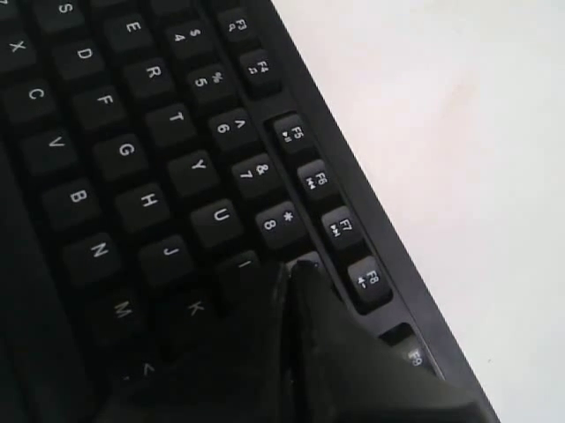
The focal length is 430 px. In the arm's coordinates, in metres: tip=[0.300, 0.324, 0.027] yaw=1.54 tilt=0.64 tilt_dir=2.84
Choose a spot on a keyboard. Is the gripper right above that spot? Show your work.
Keyboard: pixel (171, 162)
Going straight down, the gripper lands at: (272, 314)
Error right in the image ≈ -0.036 m
Error up in the image ≈ 0.049 m
Image right, in the arm's axes = (cos(yaw), sin(yaw)) = (cos(1.54), sin(1.54)) = (0.031, 1.000)
Image up, in the arm's axes = (-sin(yaw), cos(yaw)) = (-1.000, 0.031)
Move = error right * image right + error up * image up = -0.036 * (0.031, 1.000) + 0.049 * (-1.000, 0.031) = (-0.050, -0.034) m
Goal = tip + move = (0.300, 0.324) + (-0.050, -0.034) = (0.250, 0.290) m
Distance to move = sqrt((-0.050)^2 + (-0.034)^2) = 0.060 m
Lined up (within 0.02 m)? 0.060 >= 0.02, so no
